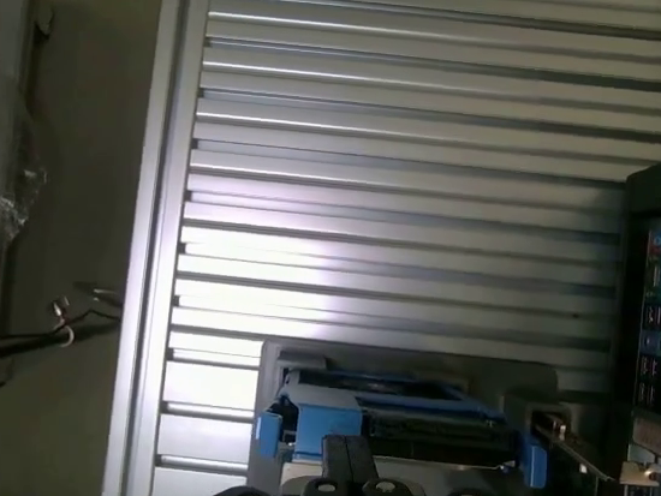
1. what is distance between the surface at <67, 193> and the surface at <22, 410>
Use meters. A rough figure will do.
0.56 m
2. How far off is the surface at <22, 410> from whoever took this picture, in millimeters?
1133 mm
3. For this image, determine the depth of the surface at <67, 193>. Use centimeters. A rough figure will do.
117 cm
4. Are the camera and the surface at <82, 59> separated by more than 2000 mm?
No
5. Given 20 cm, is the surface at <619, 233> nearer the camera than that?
No
